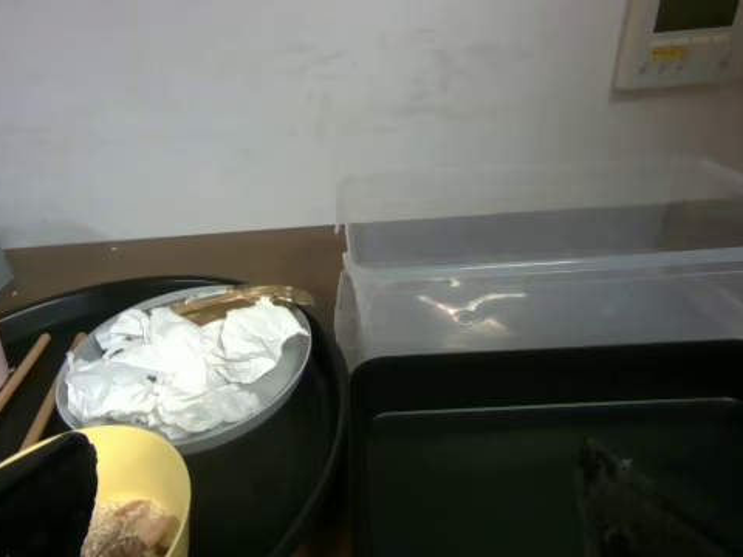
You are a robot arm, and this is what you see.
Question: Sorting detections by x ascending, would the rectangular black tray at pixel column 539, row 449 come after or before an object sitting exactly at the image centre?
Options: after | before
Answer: after

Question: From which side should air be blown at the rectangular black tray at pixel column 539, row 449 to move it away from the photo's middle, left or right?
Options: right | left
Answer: left

